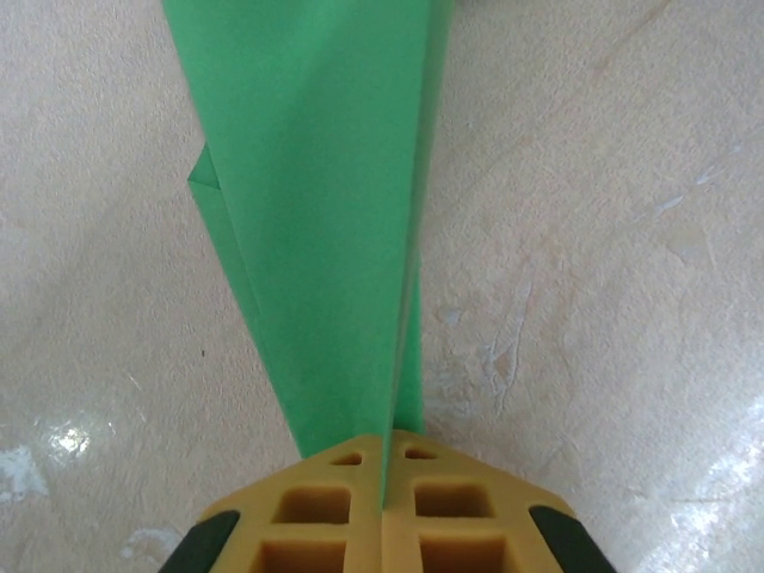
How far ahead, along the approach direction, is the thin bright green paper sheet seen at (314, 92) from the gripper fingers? roughly 4.9 centimeters
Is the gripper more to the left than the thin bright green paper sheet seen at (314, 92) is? no
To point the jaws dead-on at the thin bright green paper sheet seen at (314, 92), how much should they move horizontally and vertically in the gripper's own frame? left: 1.6 centimeters, up: 6.4 centimeters
